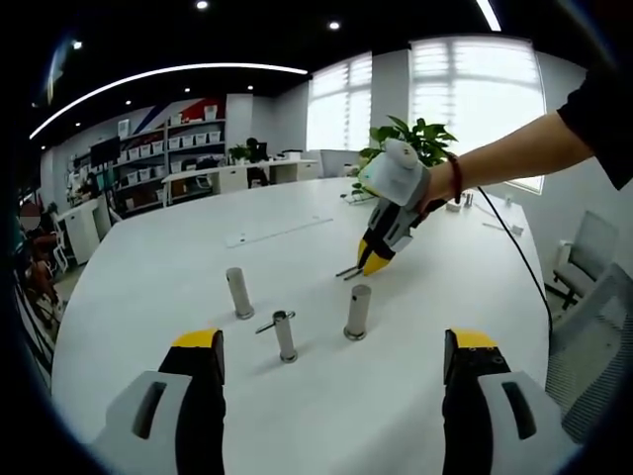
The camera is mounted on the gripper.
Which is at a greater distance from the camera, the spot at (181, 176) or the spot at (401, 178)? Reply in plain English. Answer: Comparing the spot at (181, 176) with the spot at (401, 178), the object at greater depth is the spot at (181, 176).
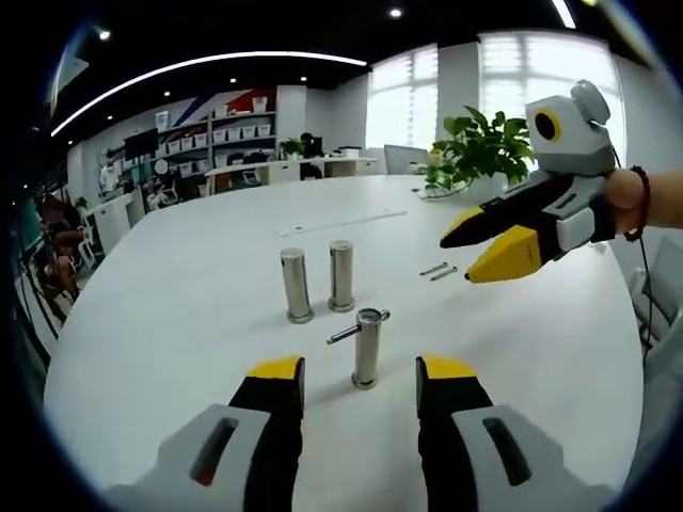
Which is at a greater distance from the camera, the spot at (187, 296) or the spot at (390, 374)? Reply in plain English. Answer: Comparing the spot at (187, 296) with the spot at (390, 374), the object at greater depth is the spot at (187, 296).
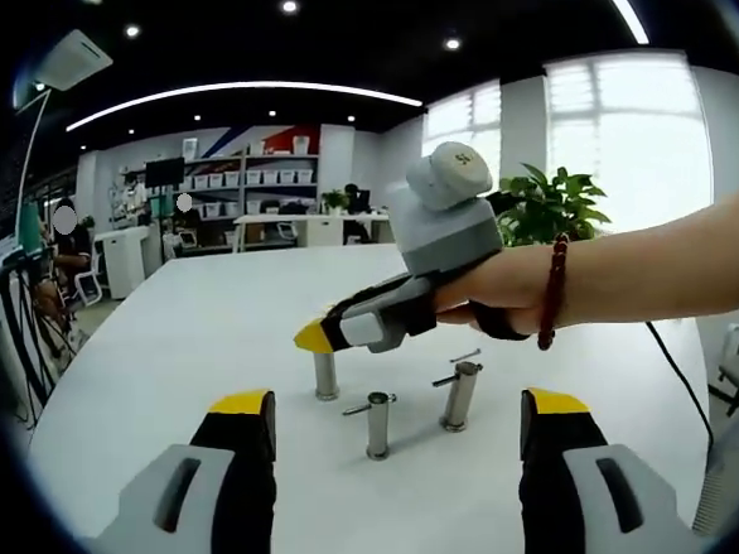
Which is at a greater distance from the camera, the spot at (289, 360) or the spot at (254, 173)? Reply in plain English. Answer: Comparing the spot at (289, 360) with the spot at (254, 173), the object at greater depth is the spot at (254, 173).
